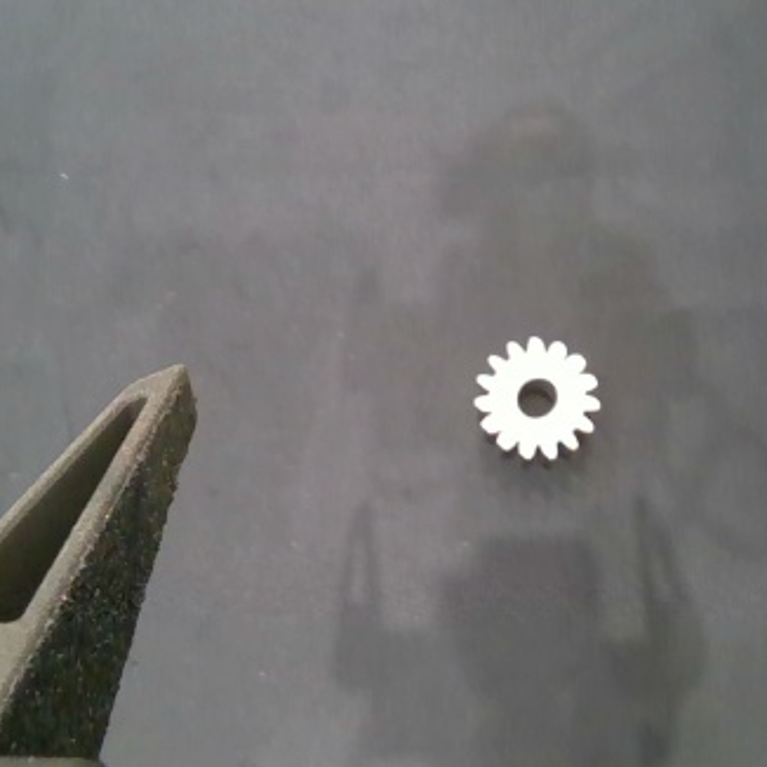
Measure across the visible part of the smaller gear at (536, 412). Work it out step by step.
Real size ≈ 4.1 cm
Edges: (531, 458), (544, 343)
Size in pixels = √((544 − 531)² + (458 − 343)²) = 116 px
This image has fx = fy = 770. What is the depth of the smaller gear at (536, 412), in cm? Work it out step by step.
Depth = focal length × real size / size in pixels = 770 × 4.1 / 116 = 27.2 cm
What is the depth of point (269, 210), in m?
0.313
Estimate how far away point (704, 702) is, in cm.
27.0
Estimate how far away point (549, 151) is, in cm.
30.6
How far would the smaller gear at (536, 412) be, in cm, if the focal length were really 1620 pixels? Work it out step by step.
Depth = focal length × real size / size in pixels = 1620 × 4.1 / 116 = 57.3 cm
